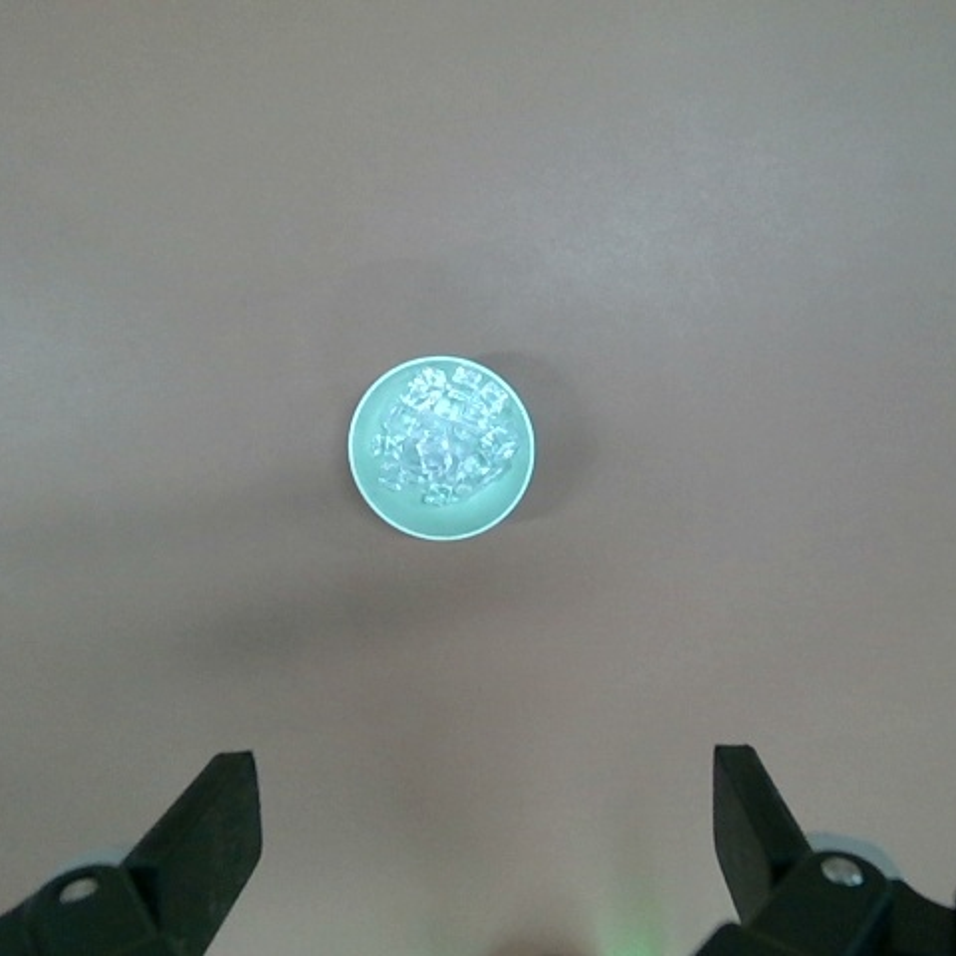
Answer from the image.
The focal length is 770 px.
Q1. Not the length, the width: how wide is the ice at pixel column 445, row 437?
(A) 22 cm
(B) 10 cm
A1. (B) 10 cm

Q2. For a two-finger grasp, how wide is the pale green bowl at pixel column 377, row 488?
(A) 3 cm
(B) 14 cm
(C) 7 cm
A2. (B) 14 cm

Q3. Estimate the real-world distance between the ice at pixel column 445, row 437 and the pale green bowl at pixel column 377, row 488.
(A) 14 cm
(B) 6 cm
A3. (B) 6 cm

